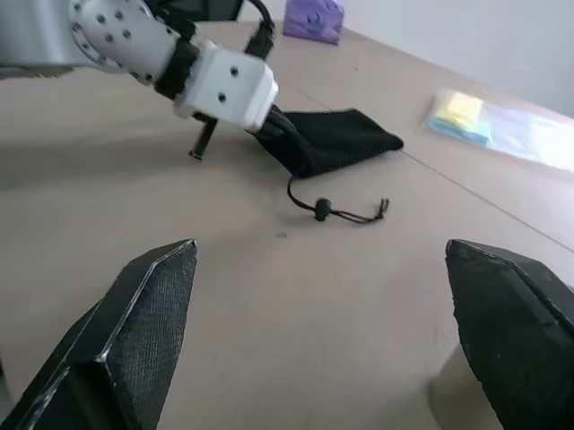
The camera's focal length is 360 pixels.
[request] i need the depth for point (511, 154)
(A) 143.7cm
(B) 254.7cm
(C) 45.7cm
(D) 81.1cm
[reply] C
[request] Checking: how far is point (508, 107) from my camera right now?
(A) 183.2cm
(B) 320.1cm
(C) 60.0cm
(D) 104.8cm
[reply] C
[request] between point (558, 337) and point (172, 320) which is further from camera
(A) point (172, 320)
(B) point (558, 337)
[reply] A
